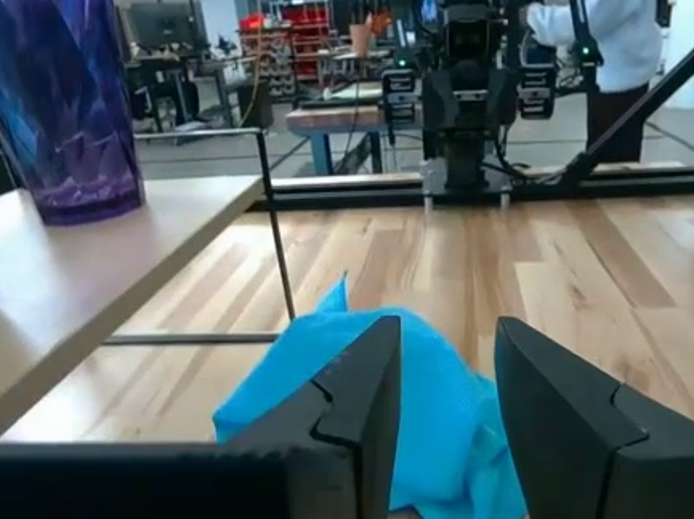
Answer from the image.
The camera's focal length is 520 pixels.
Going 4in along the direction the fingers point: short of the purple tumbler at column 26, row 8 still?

Yes

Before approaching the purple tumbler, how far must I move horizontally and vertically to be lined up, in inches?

Left: 8.2in, up: 3.3in

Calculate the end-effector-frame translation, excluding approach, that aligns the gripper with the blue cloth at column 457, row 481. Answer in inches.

Right: 0.6in, down: 5.9in

